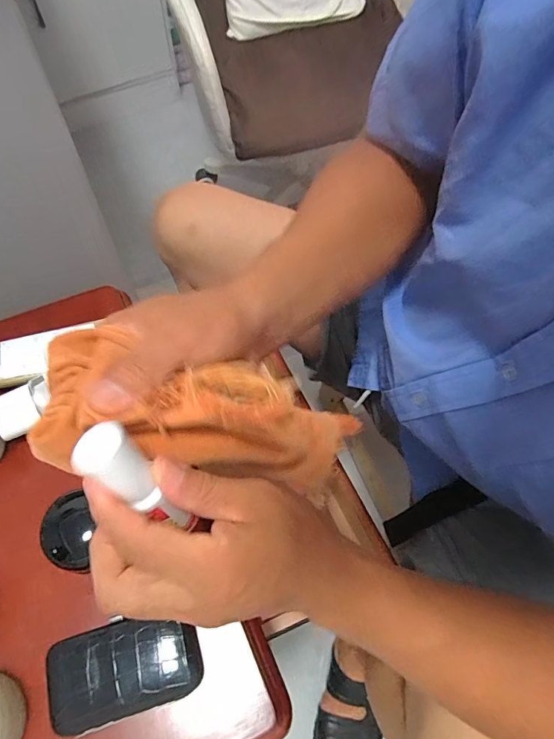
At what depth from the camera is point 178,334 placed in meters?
0.234

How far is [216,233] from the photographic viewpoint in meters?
0.548

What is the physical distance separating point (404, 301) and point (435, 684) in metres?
0.296

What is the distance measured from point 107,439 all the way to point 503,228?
247mm

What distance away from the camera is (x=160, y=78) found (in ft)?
4.838

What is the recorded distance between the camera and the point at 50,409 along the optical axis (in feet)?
0.708

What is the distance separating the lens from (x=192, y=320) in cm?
24.4

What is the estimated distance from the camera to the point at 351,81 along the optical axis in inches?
34.38

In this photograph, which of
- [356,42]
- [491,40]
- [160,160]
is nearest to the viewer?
[491,40]

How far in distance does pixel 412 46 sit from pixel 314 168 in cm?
93.4

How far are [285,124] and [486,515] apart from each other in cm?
75.2

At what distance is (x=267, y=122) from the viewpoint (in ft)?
2.757

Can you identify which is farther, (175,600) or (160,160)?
(160,160)

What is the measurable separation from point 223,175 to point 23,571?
1.132 m

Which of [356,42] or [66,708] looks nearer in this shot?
[66,708]

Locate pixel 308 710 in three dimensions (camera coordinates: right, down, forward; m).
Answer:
(0.049, 0.577, 0.660)

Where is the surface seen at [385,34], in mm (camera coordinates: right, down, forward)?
(198, -633, 932)

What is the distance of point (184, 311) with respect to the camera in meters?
0.251

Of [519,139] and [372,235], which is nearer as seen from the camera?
[519,139]

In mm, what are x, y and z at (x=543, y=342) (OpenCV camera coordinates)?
(155, -12, 272)

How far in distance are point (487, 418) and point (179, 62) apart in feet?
5.434

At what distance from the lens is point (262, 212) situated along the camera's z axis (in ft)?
1.873

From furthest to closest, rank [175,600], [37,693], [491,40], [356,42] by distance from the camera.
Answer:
[356,42]
[37,693]
[491,40]
[175,600]
